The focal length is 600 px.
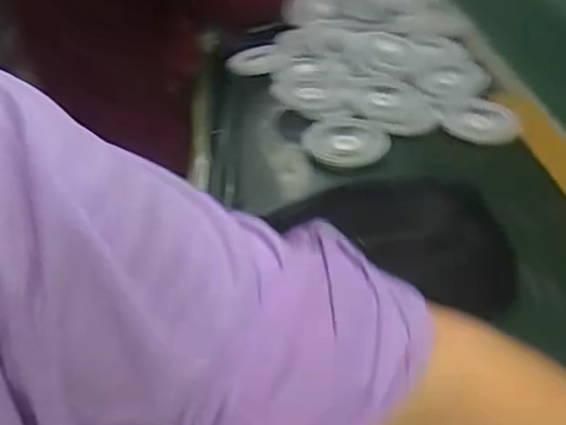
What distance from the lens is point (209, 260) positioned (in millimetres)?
206

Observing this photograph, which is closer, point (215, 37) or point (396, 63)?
point (396, 63)

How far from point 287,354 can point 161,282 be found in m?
0.050

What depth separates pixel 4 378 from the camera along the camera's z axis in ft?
0.596

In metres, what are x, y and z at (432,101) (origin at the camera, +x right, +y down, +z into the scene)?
(0.178, -0.133, 0.716)

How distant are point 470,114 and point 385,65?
120 millimetres

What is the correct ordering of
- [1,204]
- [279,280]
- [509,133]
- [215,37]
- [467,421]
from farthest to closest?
[215,37], [509,133], [467,421], [279,280], [1,204]

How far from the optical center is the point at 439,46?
2.653ft

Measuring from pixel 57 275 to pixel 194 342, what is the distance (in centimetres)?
5.0

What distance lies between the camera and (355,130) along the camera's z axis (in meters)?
0.679

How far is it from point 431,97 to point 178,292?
58.7 cm

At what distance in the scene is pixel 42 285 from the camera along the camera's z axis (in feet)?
0.566

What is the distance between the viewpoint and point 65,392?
19.8cm

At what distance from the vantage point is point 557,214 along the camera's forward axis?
0.581m

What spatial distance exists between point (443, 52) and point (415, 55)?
55 mm

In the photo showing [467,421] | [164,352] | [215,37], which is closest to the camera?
[164,352]

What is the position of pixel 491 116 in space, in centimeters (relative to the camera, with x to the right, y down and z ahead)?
(24.3, -11.2, 69.9)

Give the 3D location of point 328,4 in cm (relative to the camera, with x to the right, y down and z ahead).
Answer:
(6.6, -30.1, 86.7)

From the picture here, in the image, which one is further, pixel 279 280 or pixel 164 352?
pixel 279 280

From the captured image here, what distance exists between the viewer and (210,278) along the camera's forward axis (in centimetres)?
20.4

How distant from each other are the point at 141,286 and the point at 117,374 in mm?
34

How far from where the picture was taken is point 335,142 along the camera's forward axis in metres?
0.663

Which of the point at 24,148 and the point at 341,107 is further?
the point at 341,107
